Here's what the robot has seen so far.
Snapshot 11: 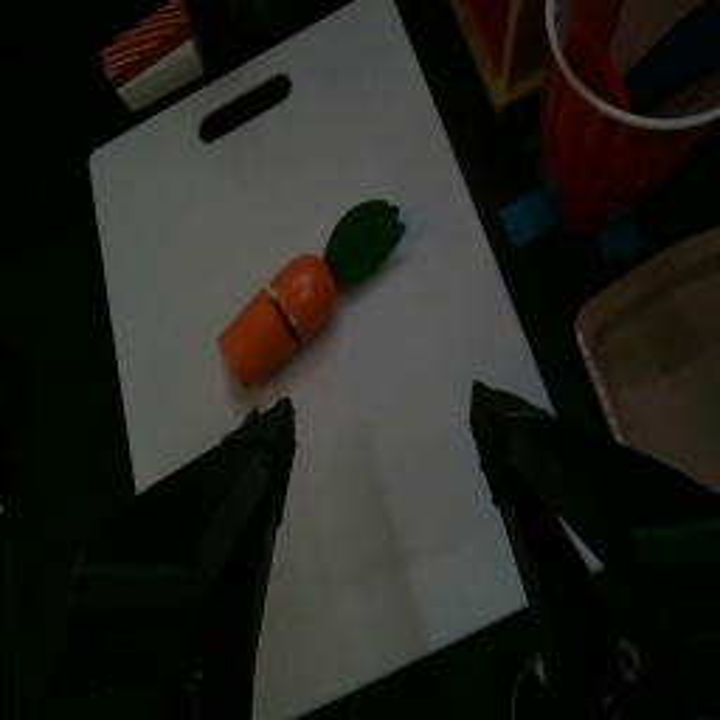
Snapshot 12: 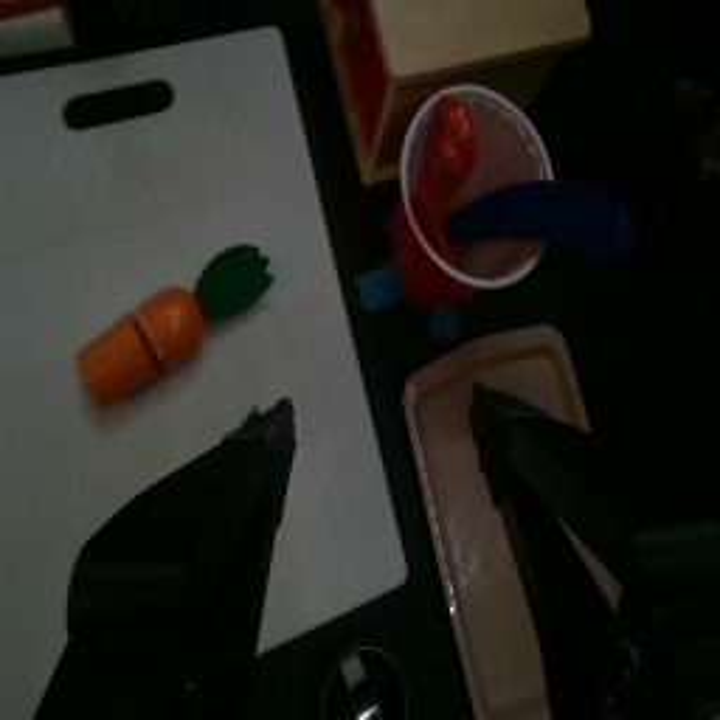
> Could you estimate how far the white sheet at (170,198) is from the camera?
approx. 0.332m
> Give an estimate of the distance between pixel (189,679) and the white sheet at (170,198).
approx. 0.312m
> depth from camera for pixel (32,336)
approx. 0.297m
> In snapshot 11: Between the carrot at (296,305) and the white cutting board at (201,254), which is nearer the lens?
the carrot
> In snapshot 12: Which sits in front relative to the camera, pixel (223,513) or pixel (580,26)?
pixel (223,513)
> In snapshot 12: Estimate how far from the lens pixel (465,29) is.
approx. 0.280m
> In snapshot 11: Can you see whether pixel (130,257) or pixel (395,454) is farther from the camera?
pixel (130,257)
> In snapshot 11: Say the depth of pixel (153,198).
approx. 0.343m
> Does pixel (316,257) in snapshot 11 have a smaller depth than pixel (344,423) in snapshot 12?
yes
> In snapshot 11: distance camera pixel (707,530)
approx. 0.071m
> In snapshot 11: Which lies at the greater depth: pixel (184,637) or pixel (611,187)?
pixel (611,187)
